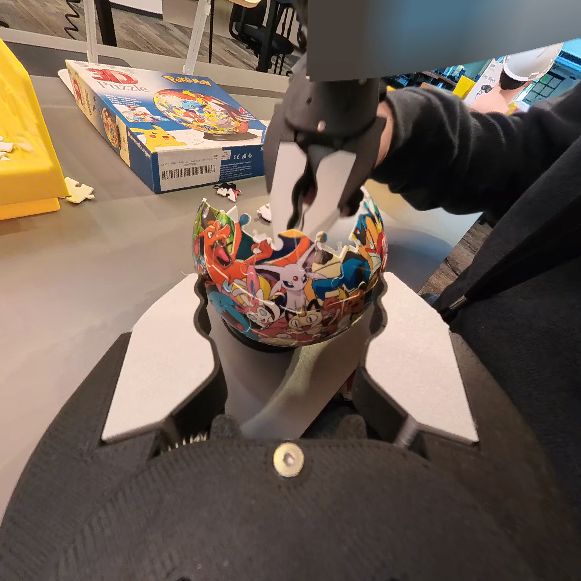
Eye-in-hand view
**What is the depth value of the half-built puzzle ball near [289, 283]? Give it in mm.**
Maybe 117 millimetres.

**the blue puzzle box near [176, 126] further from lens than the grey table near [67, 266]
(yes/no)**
Yes.

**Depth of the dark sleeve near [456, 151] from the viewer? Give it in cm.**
25.9 centimetres, roughly.

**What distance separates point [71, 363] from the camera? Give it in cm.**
Close to 15.4 centimetres.

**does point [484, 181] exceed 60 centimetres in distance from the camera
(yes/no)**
No.

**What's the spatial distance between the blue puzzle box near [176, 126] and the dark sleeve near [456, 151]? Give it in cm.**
Approximately 31.1 centimetres.

